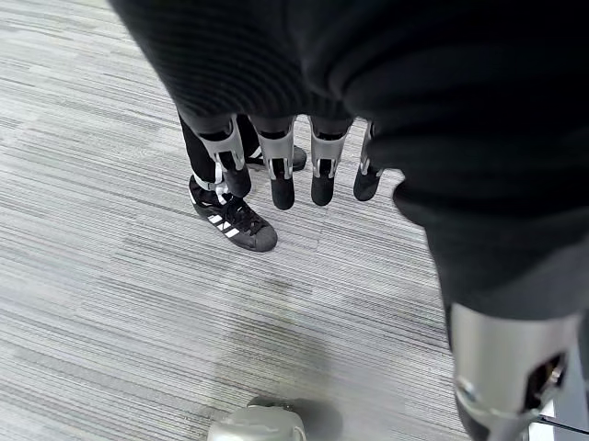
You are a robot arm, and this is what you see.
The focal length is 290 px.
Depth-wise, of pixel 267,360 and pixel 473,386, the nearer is pixel 473,386.
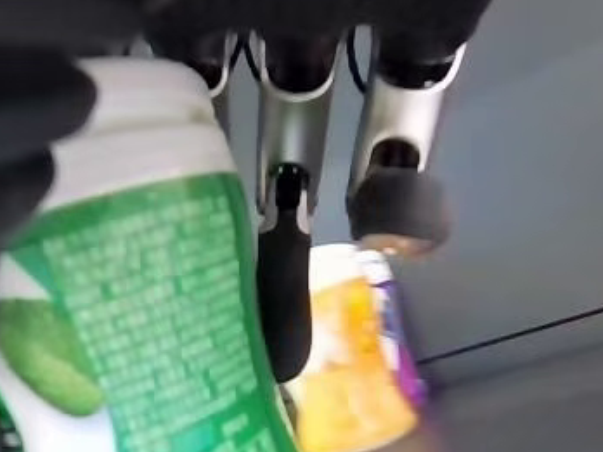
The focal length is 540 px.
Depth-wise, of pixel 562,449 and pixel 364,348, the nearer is pixel 562,449.
